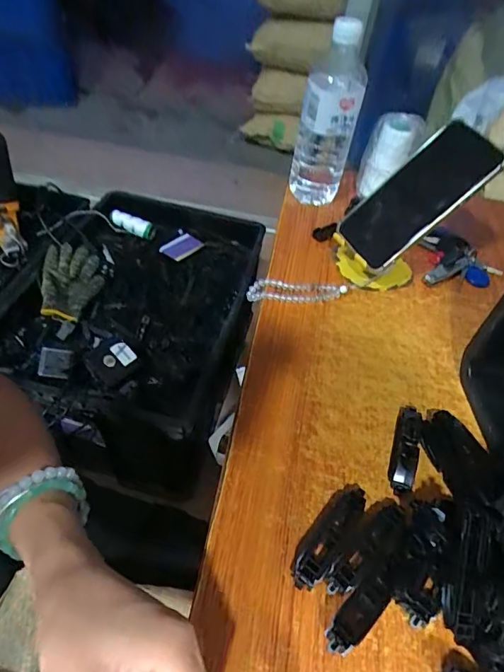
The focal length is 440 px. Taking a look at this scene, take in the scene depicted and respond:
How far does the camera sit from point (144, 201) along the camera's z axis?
1114 millimetres

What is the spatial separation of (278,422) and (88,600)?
0.671ft

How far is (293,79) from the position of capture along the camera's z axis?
67.88 inches

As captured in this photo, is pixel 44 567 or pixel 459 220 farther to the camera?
pixel 459 220

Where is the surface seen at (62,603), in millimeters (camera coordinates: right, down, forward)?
(-89, 126, 208)

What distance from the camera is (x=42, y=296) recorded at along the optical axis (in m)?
0.87

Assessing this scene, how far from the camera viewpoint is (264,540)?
31.6 cm

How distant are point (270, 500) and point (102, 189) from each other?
154.5 cm

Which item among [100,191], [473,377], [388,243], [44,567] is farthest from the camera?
[100,191]

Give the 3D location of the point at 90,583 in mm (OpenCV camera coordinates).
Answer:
(-79, 122, 217)

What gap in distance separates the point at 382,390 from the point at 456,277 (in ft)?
0.70

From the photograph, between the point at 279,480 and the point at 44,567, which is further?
the point at 279,480

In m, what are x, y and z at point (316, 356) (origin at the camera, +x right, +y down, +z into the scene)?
(0.064, 0.021, 0.441)

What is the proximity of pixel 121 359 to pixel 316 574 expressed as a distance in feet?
1.85

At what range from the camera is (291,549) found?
31.4 centimetres

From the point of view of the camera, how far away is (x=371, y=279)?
499 mm

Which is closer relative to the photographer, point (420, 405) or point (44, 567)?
point (44, 567)

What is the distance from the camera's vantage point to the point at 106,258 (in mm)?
1011

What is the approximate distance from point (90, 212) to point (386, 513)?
1.00 m

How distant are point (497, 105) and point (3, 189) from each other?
1.16m

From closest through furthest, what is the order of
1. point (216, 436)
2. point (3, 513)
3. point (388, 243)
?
point (3, 513)
point (388, 243)
point (216, 436)

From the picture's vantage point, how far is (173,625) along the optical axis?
20.6 cm

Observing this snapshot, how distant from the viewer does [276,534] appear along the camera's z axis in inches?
12.58
